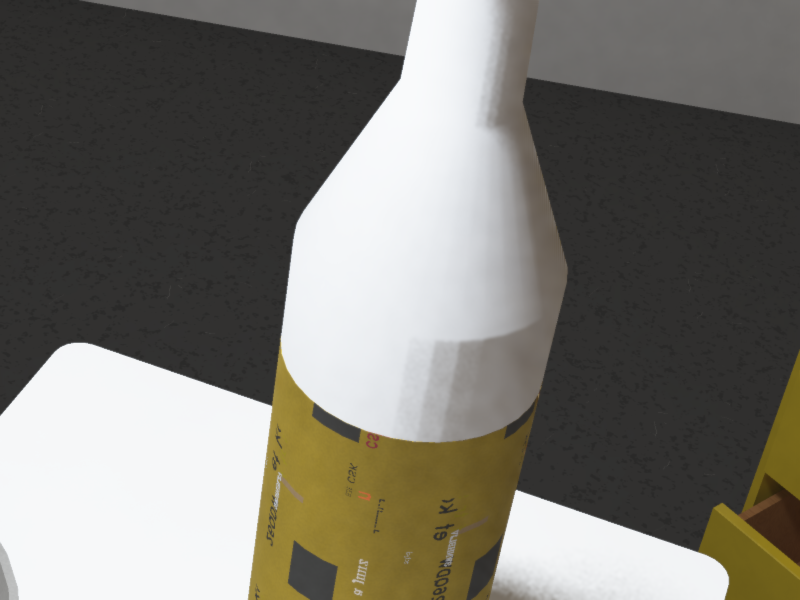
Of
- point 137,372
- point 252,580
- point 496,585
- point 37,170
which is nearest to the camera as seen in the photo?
point 252,580

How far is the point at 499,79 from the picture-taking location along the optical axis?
442 mm

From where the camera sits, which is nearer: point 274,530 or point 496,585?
point 274,530

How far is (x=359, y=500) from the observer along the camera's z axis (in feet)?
1.638

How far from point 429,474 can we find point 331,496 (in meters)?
0.031

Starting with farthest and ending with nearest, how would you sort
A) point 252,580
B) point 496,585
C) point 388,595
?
point 496,585 > point 252,580 > point 388,595

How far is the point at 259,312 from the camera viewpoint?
221.4 centimetres

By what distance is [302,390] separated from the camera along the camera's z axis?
493mm

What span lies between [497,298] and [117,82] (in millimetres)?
2193

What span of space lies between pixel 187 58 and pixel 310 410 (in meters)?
2.231

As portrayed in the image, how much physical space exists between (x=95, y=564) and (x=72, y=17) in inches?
85.96

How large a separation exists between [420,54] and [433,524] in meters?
0.138

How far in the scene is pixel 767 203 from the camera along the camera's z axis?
257.6cm

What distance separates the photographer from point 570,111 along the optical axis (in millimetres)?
2703

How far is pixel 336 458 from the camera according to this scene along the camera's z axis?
1.622 feet

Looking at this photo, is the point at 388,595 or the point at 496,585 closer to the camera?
the point at 388,595

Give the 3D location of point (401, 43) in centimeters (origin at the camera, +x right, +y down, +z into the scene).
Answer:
(0.2, -39.5, 275.2)

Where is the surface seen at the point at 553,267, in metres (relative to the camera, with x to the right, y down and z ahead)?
(0.041, -0.009, 0.479)

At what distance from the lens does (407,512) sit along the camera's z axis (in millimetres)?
500

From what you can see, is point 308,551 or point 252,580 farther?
point 252,580

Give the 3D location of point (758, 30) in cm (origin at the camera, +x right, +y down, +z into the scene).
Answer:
(53.7, -40.4, 268.0)

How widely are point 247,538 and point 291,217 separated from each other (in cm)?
174.3

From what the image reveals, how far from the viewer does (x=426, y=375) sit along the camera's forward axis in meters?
0.469
